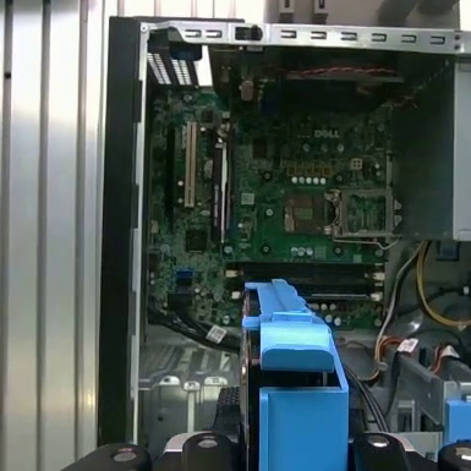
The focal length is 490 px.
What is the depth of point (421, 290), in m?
0.476
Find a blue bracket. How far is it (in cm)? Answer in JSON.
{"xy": [302, 420], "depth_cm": 11.3}
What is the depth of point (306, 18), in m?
0.517
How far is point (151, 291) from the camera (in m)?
0.492
